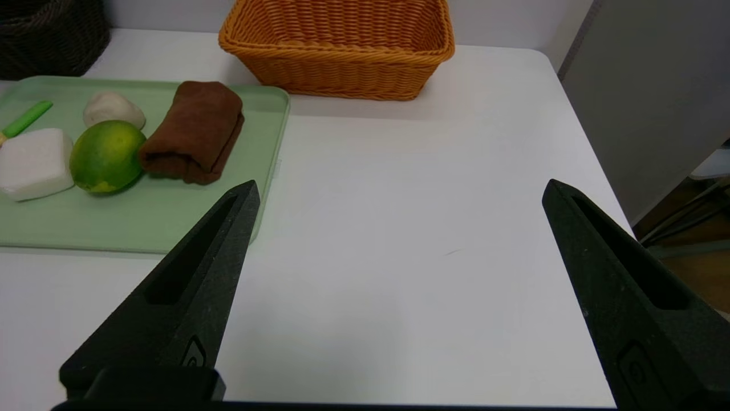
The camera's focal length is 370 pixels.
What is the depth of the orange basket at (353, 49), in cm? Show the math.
True span ≈ 27.1 cm
Edges: (225, 50), (454, 50)
Span in pixels = 454 − 225 = 229 px
Distance = focal length × true span / span in pixels = 370 × 27.1 / 229 = 43.8 cm
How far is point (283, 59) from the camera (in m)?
0.448
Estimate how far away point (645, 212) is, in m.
0.921
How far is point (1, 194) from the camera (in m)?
0.393
